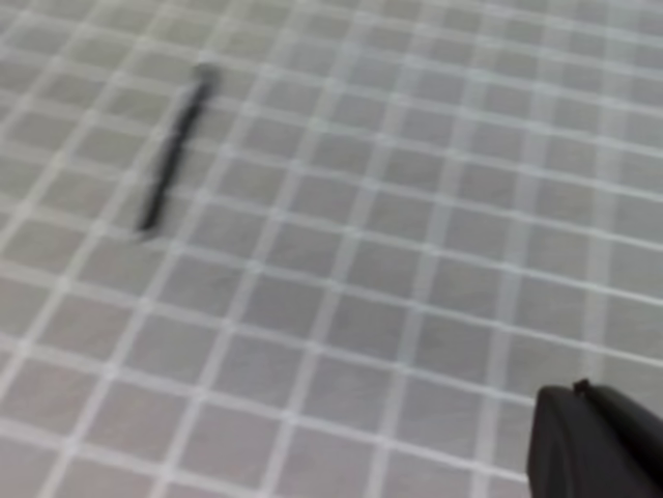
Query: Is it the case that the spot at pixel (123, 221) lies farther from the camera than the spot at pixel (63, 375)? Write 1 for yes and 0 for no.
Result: 1
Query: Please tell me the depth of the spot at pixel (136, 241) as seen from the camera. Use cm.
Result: 33.4
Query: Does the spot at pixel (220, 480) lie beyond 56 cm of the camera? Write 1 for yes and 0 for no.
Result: 0
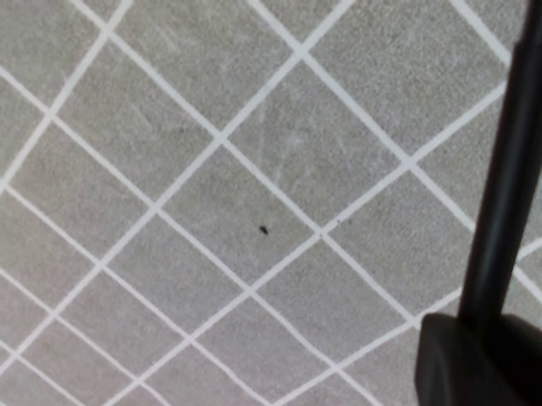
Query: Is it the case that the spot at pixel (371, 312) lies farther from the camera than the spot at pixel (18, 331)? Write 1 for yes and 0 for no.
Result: 0
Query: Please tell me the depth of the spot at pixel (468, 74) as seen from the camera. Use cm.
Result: 14.8
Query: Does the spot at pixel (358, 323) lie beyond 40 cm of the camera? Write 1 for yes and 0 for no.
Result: 0
